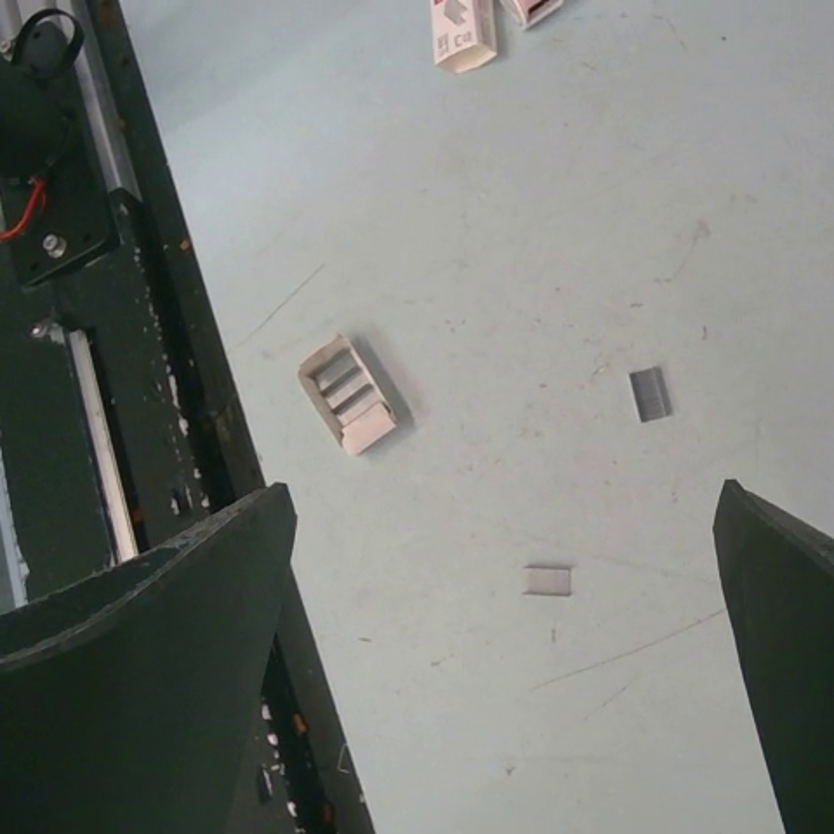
Q: How should I move, left or right, to get my gripper in line with the small white box at [464, 47]?
(A) left (B) right
A: (A) left
Q: how far till the fingertips are even with the small white box at [464, 47]
(A) 219 mm (B) 352 mm
A: (B) 352 mm
